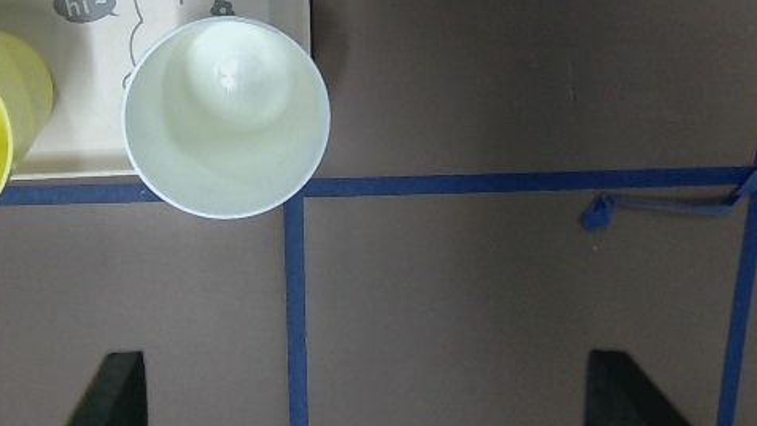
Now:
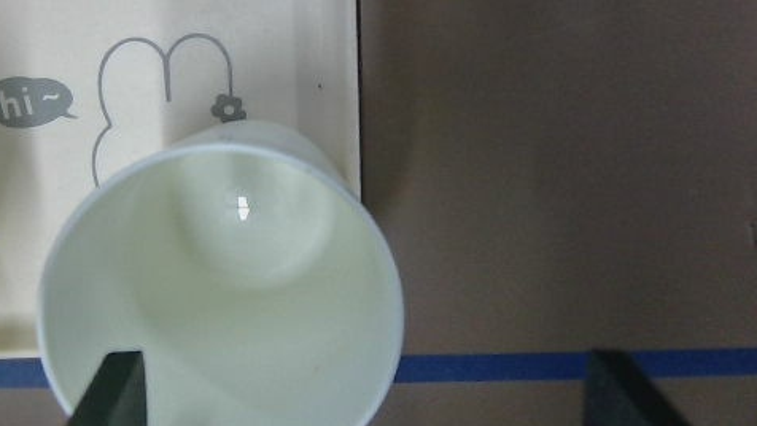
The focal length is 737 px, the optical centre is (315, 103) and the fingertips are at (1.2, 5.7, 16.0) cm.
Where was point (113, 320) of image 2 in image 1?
[157, 135]
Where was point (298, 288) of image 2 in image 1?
[271, 129]
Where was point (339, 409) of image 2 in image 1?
[290, 180]
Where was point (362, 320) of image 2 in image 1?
[311, 134]
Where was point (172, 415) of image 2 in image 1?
[194, 186]
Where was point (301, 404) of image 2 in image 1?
[270, 181]
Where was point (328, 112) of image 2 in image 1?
[289, 11]
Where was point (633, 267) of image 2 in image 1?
[494, 117]
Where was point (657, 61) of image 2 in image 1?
out of view
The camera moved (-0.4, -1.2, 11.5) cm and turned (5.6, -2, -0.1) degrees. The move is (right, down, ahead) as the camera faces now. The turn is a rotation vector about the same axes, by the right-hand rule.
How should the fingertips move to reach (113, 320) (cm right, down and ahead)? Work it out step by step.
Match in image 1: (157, 135)
Lens distortion: small
Corrected for the turn = (157, 135) rotated by (-5.6, 2, 0.1) degrees = (182, 207)
Shift in y = 207 − 320 = -113 px
Pixels from centre = 207 − 103 = 104 px
Depth = (focal length × move down − pixels from centre × move ahead) ÷ shift = (737 × (-1.2) − 104 × 11.5) ÷ (-113) = (-884.4 − 1196) ÷ (-113) = -2080.4 ÷ (-113) = 18.4 cm
Right of the camera = (x − centre x) × depth ÷ focal length = (113 − 315) × 18.4 ÷ 737 = -5.0 cm
Down from the camera = (y − centre y) × depth ÷ focal length = (320 − 103) × 18.4 ÷ 737 = 5.4 cm
From the fingertips = (right, down, depth) − fingertips = (-5.0, 5.4, 18.4) − (1.2, 5.7, 16.0) = (-6.2, -0.3, 2.4) cm
Between the fingers? no
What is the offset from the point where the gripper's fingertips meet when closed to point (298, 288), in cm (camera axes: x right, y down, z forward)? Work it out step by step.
Match in image 1: (271, 129)
Lens distortion: small
Corrected for the turn = (271, 129) rotated by (-5.6, 2, 0.1) degrees = (296, 201)
Shift in y = 201 − 288 = -87 px
Pixels from centre = 201 − 103 = 98 px
Depth = (focal length × move down − pixels from centre × move ahead) ÷ shift = (737 × (-1.2) − 98 × 11.5) ÷ (-87) = (-884.4 − 1127) ÷ (-87) = -2011.4 ÷ (-87) = 23.1 cm
Right of the camera = (x − centre x) × depth ÷ focal length = (298 − 315) × 23.1 ÷ 737 = -0.5 cm
Down from the camera = (y − centre y) × depth ÷ focal length = (288 − 103) × 23.1 ÷ 737 = 5.8 cm
From the fingertips = (right, down, depth) − fingertips = (-0.5, 5.8, 23.1) − (1.2, 5.7, 16.0) = (-1.7, 0.1, 7.1) cm
Between the fingers? no
